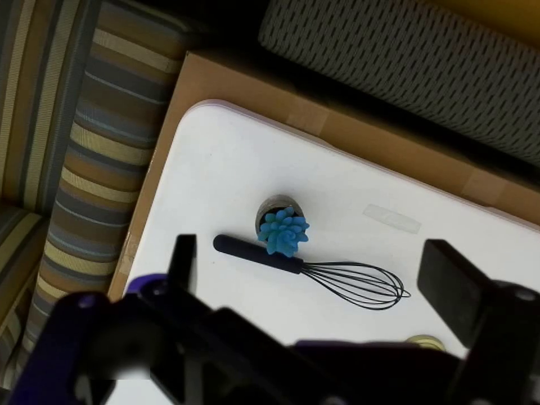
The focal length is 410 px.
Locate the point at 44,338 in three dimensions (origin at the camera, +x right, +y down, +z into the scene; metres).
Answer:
(-0.050, 0.031, 0.088)

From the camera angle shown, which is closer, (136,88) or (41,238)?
(136,88)

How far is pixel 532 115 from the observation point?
584 mm

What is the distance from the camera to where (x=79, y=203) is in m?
0.598

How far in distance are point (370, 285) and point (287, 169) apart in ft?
0.694

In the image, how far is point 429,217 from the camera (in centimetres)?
56.8

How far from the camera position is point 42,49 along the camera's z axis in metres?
0.685

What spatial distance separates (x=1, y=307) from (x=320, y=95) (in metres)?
0.620

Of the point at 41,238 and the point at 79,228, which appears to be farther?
the point at 41,238

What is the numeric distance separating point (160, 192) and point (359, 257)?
289mm

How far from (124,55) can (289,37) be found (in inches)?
8.61

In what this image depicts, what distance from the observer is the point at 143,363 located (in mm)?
112

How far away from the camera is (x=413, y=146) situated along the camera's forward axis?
1.858ft

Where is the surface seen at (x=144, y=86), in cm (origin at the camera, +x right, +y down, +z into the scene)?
(-17.0, -15.7, 54.7)

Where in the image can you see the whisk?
(292,264)

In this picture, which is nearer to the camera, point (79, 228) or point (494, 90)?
point (494, 90)

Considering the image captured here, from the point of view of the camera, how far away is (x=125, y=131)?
565 mm

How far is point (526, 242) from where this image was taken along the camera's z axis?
0.584 m
